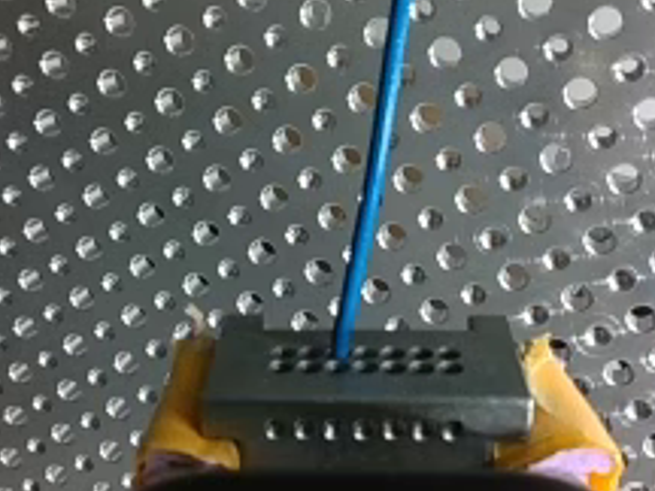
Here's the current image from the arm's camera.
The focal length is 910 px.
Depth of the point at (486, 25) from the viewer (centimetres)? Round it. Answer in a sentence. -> From where the picture was taken, the point at (486, 25) is about 26 cm away.
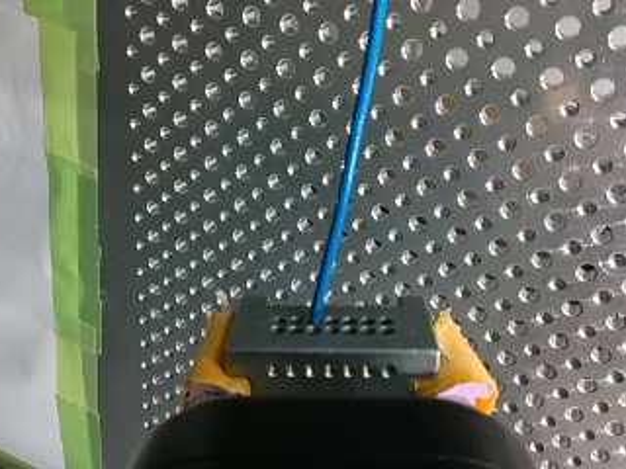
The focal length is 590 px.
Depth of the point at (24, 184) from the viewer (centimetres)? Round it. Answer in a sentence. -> From where the picture was taken, the point at (24, 184) is about 40 cm away.
